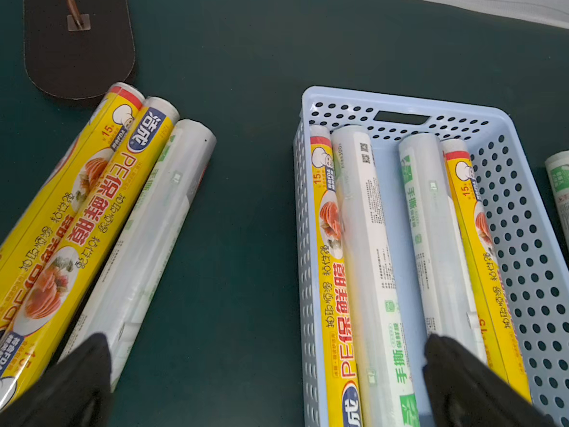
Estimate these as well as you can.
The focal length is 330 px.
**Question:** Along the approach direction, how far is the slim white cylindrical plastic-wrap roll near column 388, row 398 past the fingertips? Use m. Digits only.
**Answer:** 0.097

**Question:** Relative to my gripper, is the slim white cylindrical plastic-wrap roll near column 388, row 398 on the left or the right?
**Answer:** right

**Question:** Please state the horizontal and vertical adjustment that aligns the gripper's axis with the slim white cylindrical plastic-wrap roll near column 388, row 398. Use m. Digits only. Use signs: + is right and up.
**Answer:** (0.096, -0.190)

